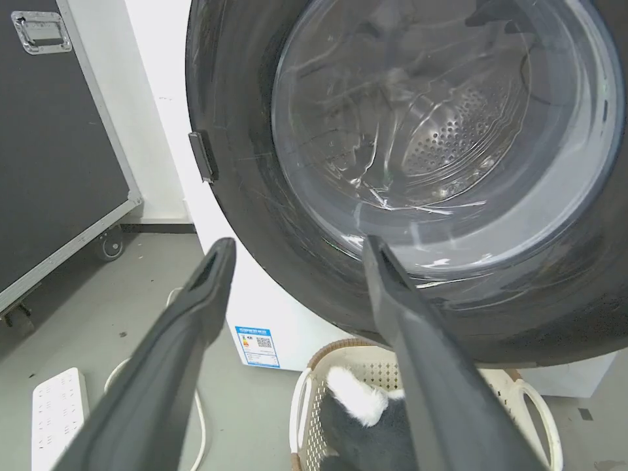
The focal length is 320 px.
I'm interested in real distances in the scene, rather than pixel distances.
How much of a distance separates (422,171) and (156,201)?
3.500ft

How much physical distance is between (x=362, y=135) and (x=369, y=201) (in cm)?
8.9

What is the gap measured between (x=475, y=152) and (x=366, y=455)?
41.8 cm

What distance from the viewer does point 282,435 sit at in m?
0.549

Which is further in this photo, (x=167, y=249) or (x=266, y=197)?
(x=167, y=249)

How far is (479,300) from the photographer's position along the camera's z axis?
0.382 m

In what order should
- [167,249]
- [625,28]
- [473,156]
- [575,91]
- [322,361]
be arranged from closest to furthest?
[625,28] → [575,91] → [473,156] → [322,361] → [167,249]

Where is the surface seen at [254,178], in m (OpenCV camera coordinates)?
(-0.073, -0.070, 0.389)

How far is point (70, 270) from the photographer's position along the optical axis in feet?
3.681

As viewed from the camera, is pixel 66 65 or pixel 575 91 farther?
pixel 66 65

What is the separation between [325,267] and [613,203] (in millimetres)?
312

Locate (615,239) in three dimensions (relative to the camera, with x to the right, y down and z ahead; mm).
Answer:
(301, 4, 310)

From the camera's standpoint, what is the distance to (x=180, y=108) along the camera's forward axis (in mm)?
382

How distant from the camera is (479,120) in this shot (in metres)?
0.358

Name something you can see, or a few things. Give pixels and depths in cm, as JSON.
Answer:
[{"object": "black wheeled flight case", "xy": [4, 151], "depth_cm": 72.6}]

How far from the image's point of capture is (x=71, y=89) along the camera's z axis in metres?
0.883

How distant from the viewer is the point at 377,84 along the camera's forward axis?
14.10 inches

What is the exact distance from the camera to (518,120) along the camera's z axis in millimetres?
344
